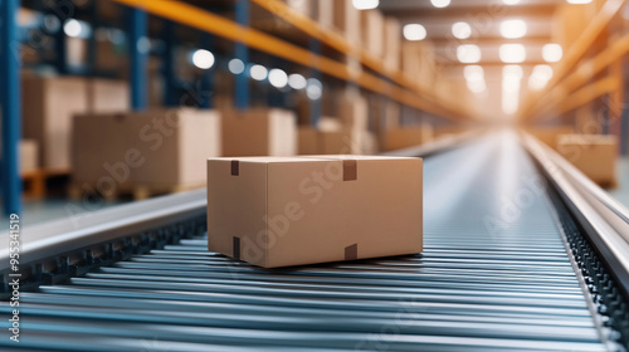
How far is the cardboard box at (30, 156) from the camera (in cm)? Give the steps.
Opposite edges: (29, 139), (29, 171)
Real span ≈ 26.8 cm
Span in pixels = 171 − 139 = 32 px
Focal length ≈ 650 px
Depth = focal length × real span ÷ span in pixels = 650 × 26.8 ÷ 32 = 544.4 cm
